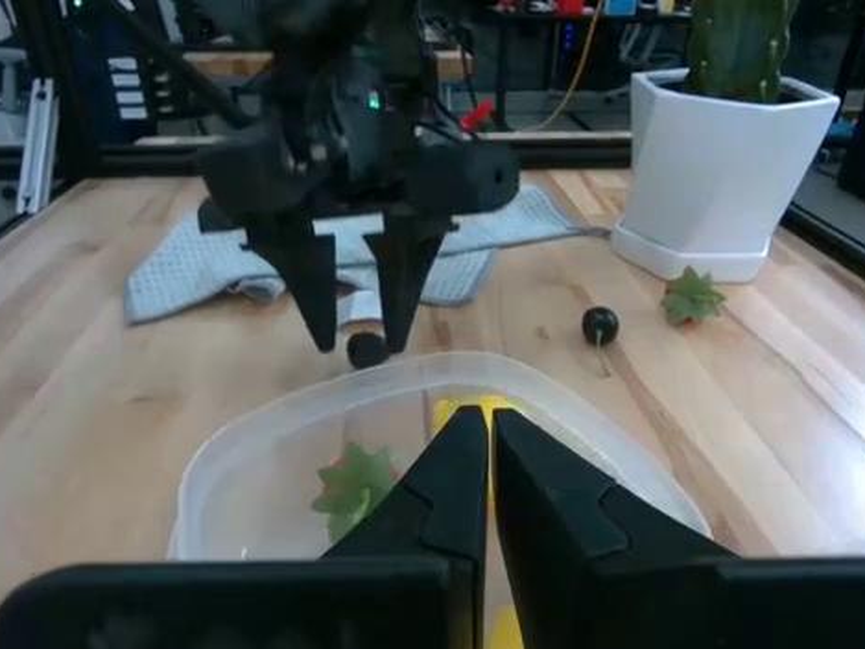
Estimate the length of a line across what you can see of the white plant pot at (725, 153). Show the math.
True span ≈ 12.8 cm
Edge pixels: (712, 274), (733, 102)
Span in the image = √((733 - 712)² + (274 - 102)²) = 173 px
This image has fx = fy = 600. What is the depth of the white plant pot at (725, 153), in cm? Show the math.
Depth = focal length · true span / span in the image = 600 · 12.8 / 173 = 44.4 cm
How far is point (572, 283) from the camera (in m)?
0.47
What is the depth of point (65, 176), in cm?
66.3
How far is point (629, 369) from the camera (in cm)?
37.2
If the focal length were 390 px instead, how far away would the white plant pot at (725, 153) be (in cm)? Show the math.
Depth = focal length · true span / span in the image = 390 · 12.8 / 173 = 28.9 cm
